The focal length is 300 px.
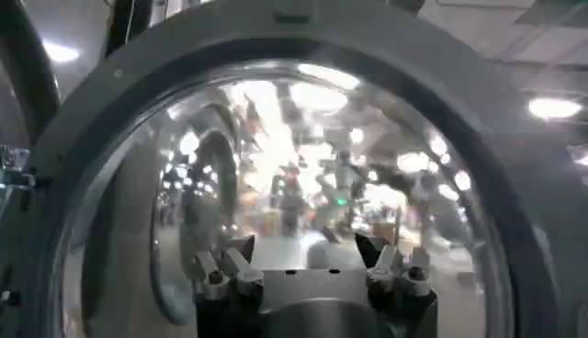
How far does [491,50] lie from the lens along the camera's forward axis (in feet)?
15.405

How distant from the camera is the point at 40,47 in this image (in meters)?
0.320
